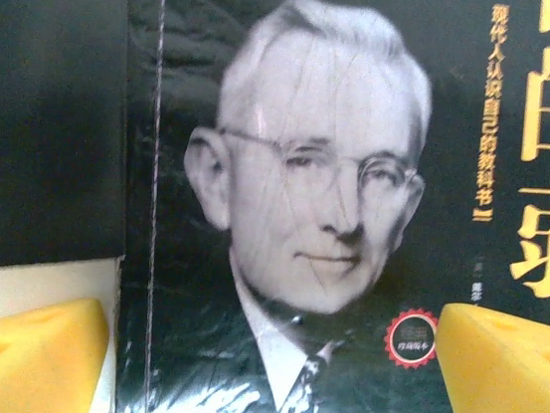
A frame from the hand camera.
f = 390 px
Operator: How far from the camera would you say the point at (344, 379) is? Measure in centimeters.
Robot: roughly 10.5 cm
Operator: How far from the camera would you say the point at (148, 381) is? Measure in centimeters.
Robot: roughly 9.4 cm
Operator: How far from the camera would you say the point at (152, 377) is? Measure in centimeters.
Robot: roughly 9.4 cm
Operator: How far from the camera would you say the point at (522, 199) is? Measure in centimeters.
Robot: roughly 11.0 cm
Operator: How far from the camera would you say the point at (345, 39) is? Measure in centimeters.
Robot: roughly 9.7 cm
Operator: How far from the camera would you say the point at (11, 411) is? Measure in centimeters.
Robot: roughly 6.2 cm
